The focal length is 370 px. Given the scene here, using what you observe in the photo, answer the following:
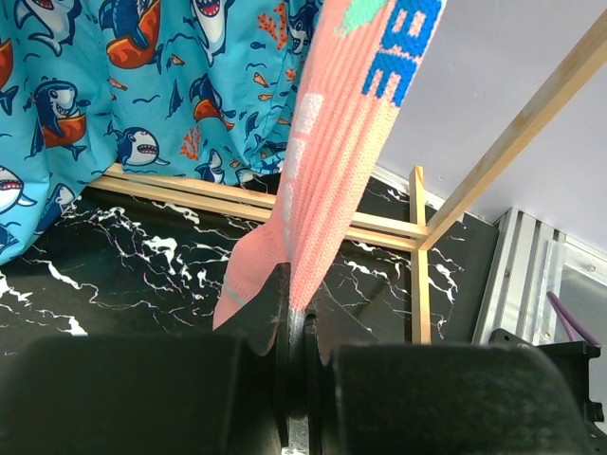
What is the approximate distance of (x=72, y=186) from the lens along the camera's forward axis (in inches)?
16.76

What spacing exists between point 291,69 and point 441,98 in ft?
0.765

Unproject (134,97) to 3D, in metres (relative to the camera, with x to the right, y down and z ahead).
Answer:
(-0.151, -0.119, 0.326)

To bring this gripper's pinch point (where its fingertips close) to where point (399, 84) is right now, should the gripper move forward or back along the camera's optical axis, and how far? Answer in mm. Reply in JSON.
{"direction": "back", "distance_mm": 60}

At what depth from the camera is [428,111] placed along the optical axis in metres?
0.523

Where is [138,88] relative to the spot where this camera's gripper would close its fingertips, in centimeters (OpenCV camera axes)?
(-14.3, -14.4, 17.2)

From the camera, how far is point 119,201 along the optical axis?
46.7cm

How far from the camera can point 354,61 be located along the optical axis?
95 millimetres

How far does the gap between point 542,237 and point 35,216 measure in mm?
661

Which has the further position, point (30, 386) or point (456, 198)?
point (456, 198)

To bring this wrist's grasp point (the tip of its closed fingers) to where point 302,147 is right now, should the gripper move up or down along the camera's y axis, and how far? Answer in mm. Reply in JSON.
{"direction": "up", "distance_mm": 44}

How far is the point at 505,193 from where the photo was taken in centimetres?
56.7

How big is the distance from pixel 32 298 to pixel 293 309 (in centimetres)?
41.1

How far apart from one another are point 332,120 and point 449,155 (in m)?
0.515

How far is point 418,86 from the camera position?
50.4cm

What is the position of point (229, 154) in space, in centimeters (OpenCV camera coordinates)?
(-9.7, -9.8, 47.1)

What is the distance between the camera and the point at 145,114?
345 millimetres

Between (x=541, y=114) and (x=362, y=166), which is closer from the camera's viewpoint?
(x=362, y=166)

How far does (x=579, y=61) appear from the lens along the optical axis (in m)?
0.249

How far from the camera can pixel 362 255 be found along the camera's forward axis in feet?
1.594

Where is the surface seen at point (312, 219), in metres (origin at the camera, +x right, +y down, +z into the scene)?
(0.002, -0.003, 0.103)

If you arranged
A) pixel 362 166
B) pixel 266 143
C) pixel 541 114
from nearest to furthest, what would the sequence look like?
pixel 362 166 < pixel 541 114 < pixel 266 143

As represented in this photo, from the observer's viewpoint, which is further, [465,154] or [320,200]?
[465,154]

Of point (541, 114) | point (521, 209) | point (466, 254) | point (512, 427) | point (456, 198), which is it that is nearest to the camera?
point (512, 427)

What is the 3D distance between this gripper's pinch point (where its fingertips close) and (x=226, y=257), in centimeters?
31.7

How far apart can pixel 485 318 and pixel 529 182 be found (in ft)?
0.715

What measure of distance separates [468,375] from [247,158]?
0.443 meters
